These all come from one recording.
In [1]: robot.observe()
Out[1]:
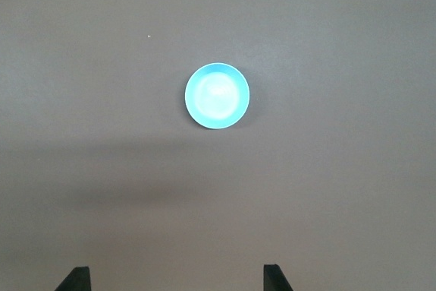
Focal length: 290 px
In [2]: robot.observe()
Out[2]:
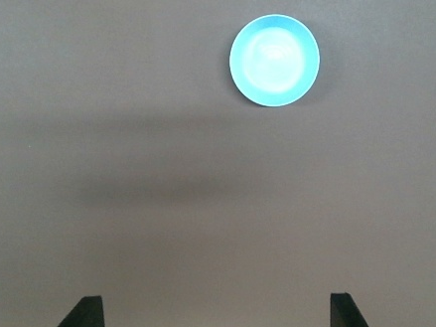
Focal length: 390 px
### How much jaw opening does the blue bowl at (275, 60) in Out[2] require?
0.12 m

